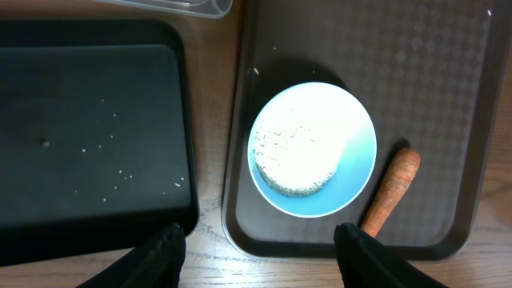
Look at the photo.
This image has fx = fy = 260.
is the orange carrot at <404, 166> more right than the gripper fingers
yes

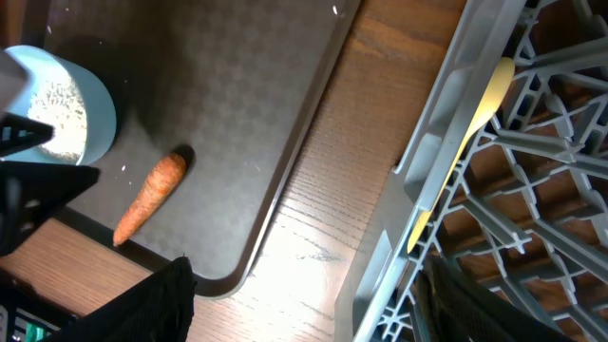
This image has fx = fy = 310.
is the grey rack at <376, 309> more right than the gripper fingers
yes

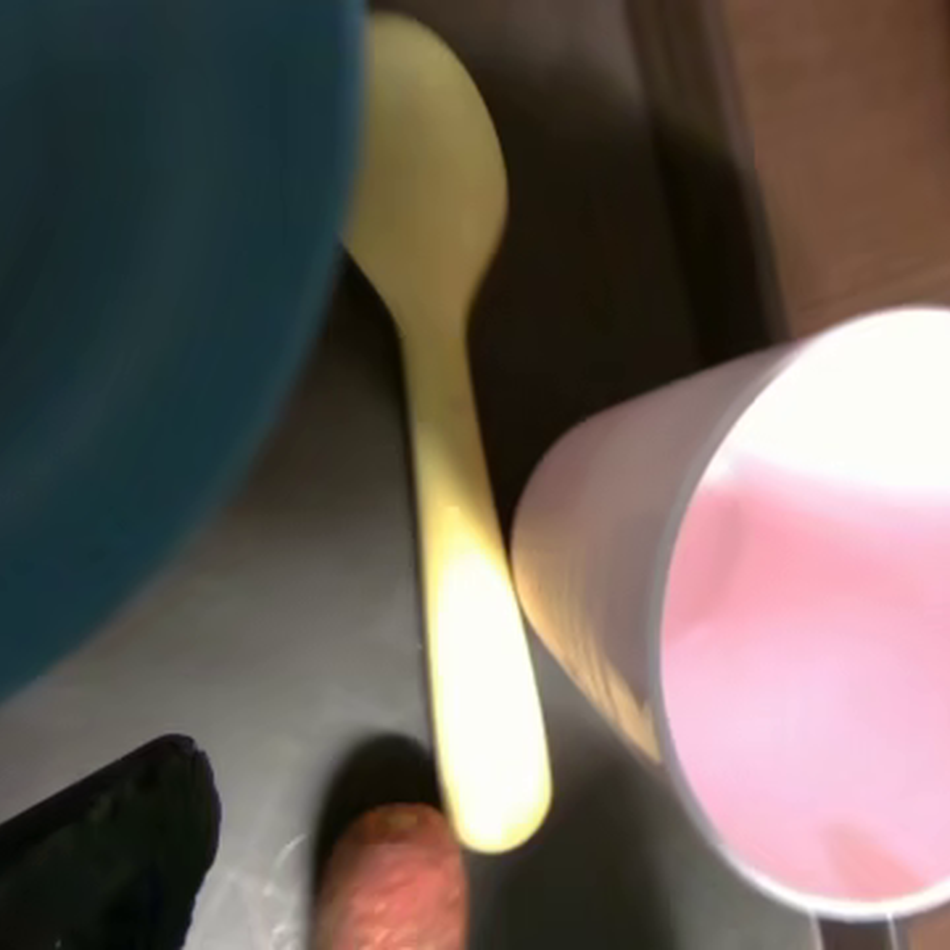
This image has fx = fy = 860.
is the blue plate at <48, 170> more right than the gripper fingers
no

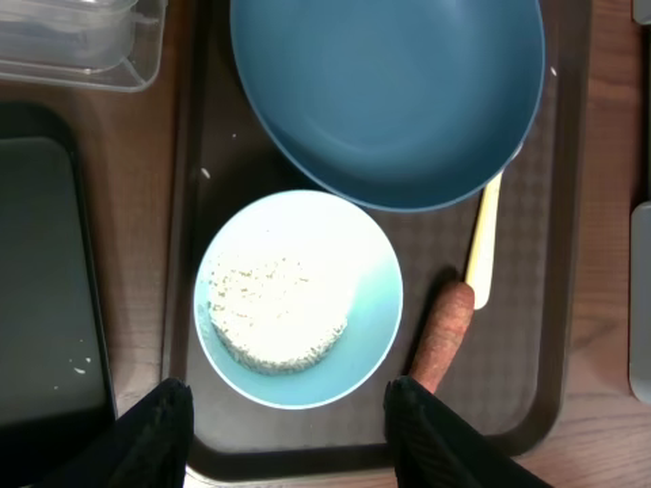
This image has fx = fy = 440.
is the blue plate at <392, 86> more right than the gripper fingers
yes

